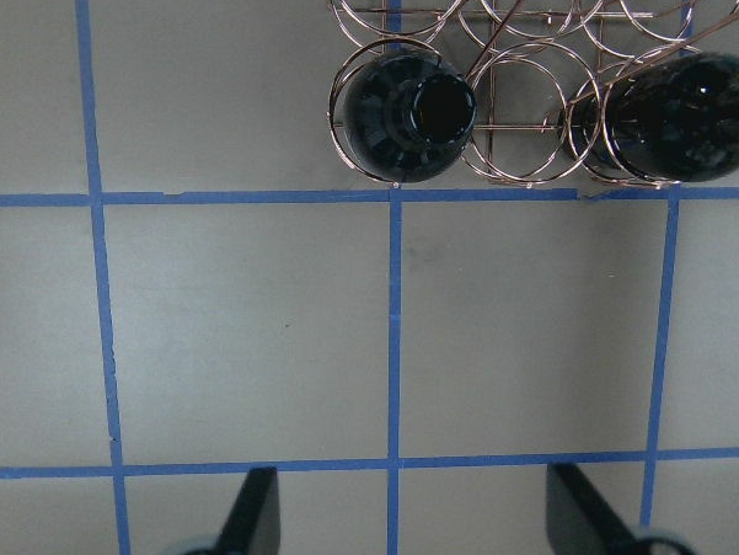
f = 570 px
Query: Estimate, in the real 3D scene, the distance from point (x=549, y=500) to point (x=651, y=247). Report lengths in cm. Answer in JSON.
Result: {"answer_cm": 39.9}
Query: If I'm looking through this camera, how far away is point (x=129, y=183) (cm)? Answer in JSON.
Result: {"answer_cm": 46.1}
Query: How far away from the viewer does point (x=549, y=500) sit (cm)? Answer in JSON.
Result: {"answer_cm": 14.8}
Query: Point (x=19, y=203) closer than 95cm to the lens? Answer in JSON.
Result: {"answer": true}
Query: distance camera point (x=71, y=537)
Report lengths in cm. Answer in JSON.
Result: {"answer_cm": 51.3}
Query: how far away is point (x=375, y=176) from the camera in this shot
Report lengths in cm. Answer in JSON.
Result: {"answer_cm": 34.1}
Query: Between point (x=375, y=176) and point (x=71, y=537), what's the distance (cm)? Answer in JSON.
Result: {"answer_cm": 43.7}
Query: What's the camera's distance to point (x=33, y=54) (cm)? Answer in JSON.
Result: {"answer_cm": 44.1}
